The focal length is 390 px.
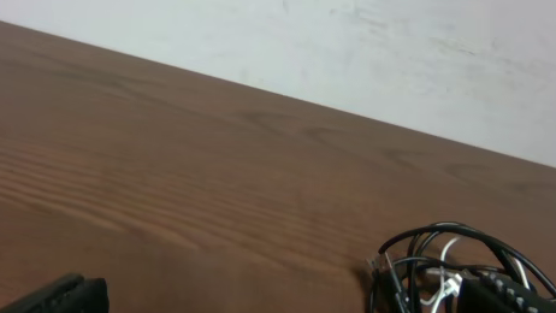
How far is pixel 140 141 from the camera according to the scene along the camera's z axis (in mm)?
429

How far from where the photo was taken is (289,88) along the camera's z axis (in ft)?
2.038

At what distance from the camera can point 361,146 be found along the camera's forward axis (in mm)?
540

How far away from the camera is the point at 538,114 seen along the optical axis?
60.4cm

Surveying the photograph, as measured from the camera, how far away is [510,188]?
542 millimetres

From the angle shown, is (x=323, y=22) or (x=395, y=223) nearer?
(x=395, y=223)

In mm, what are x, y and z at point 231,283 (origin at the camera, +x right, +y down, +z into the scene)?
(-35, 97, 300)

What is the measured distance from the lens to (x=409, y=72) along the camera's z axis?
58.9 centimetres

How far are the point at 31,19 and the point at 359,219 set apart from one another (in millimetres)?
575

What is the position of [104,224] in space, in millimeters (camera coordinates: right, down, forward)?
(-141, 55, 319)

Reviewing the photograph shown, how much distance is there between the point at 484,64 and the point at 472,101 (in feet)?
0.196

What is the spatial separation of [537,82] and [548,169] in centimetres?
15.3

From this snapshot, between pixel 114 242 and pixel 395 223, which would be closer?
pixel 114 242

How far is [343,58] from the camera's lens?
0.589 meters

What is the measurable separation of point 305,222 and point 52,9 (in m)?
0.513

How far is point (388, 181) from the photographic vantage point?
1.573 feet

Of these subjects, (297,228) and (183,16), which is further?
(183,16)

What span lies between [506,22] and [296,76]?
0.307 metres

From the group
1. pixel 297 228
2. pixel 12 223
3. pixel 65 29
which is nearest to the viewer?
pixel 12 223

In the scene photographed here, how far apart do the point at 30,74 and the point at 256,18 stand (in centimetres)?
30.7

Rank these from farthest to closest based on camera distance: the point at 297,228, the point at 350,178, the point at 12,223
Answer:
the point at 350,178 > the point at 297,228 > the point at 12,223

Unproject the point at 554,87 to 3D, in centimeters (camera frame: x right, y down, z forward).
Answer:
(41.9, -10.5, 58.0)

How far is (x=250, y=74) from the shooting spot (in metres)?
0.614
